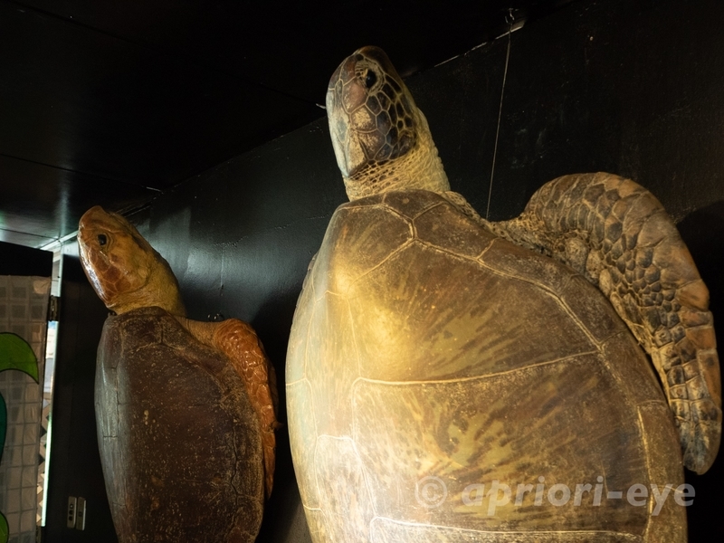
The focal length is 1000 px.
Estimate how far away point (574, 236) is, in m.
1.505
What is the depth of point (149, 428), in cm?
211.8
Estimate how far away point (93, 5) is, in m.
1.876
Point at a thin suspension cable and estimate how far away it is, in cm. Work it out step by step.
Pixel: (500, 110)
Edges: (487, 217), (512, 11)
Size in pixels = √((512 - 487)² + (217 - 11)²) = 208 px
Actual size ≈ 40.0 cm
Distance from the camera = focal length · actual size / size in pixels = 1000 · 40.0 / 208 = 192.3 cm
